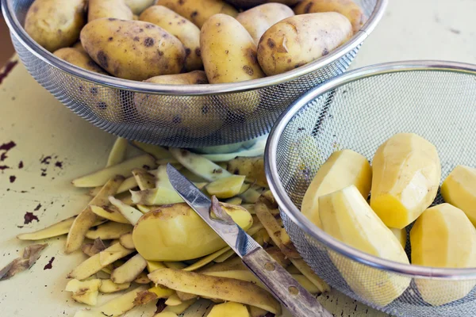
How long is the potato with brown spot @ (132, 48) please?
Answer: ~9.4 cm
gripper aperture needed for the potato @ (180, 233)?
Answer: ~4.5 cm
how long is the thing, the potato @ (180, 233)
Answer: ~9.5 cm
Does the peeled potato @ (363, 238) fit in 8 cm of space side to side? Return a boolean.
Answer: True
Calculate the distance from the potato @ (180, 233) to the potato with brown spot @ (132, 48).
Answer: ~17.8 cm
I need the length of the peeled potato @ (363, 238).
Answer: ~8.8 cm
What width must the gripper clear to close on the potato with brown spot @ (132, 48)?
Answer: ~5.3 cm
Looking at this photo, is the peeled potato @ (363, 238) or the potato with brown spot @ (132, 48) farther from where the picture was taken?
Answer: The potato with brown spot
